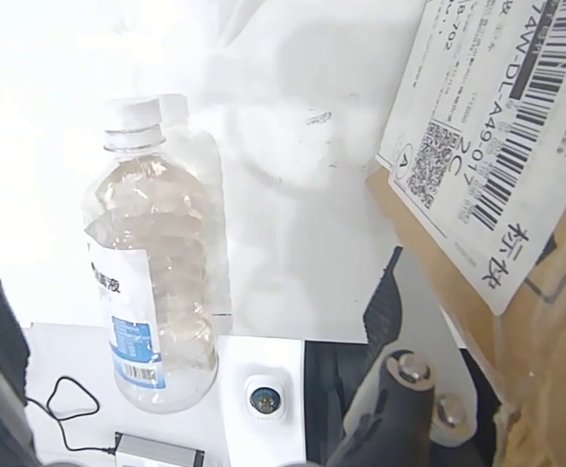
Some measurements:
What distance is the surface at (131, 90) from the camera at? Around 21.7 centimetres
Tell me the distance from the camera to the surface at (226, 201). Around 24.7 centimetres
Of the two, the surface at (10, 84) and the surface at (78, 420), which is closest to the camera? The surface at (10, 84)
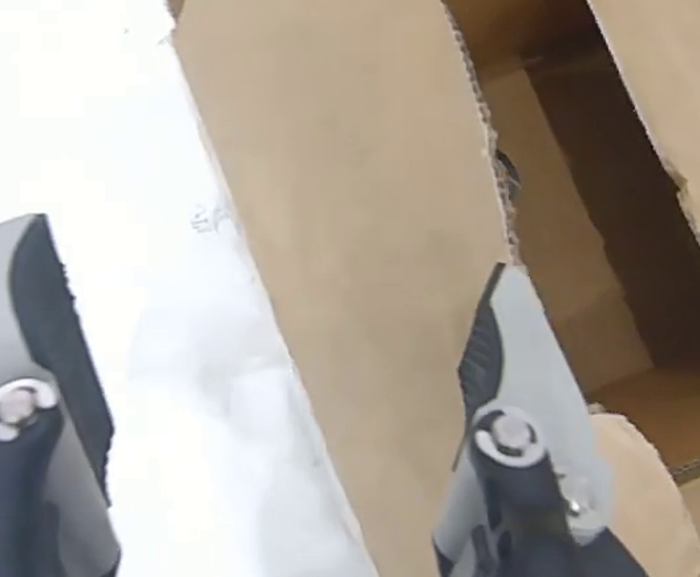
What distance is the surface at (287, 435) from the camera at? Around 39.3 centimetres
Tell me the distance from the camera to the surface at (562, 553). Around 8.1 centimetres
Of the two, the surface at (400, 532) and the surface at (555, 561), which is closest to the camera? The surface at (555, 561)
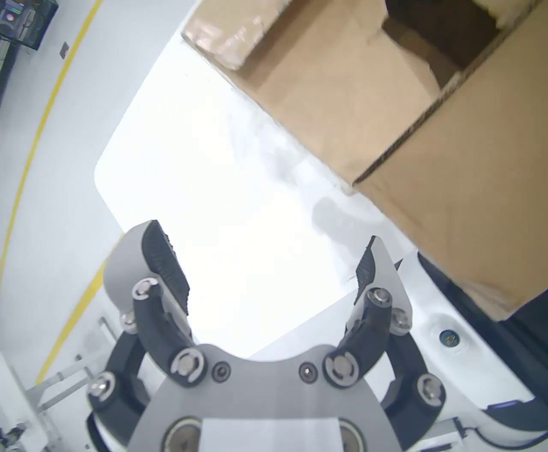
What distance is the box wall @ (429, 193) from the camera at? Around 13.2 centimetres
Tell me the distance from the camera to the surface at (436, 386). Around 6.0 centimetres
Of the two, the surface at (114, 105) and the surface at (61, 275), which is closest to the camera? The surface at (114, 105)
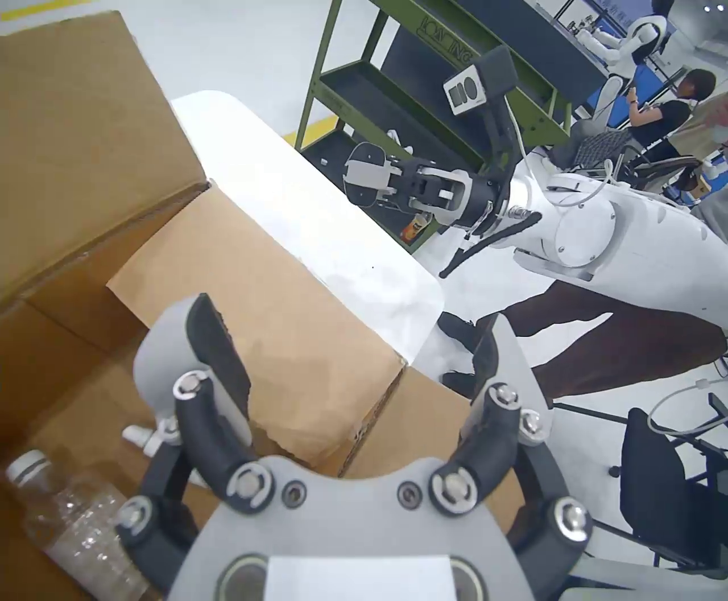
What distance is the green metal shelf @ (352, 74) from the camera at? Around 104.4 centimetres
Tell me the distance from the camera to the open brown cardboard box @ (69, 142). Around 14.9 centimetres
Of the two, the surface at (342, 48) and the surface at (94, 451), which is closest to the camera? The surface at (94, 451)
